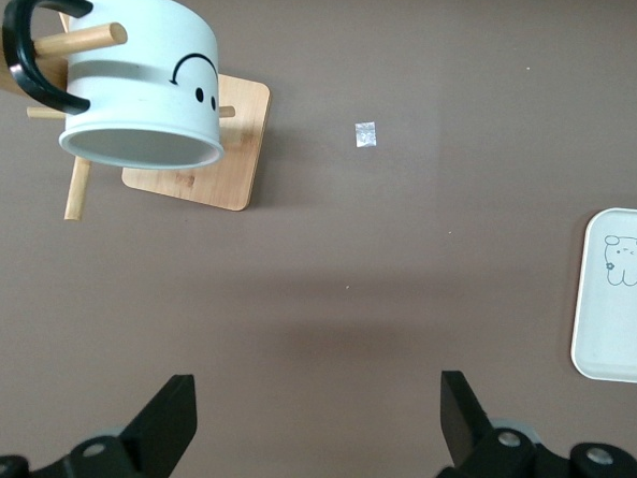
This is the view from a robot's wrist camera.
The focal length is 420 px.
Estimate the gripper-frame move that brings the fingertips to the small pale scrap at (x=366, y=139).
3.4 centimetres to the right / 13.7 centimetres up / 36.9 centimetres forward.
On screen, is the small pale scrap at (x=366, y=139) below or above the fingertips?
Above.
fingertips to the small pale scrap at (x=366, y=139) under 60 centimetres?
Yes.
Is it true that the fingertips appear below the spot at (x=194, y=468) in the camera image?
No.
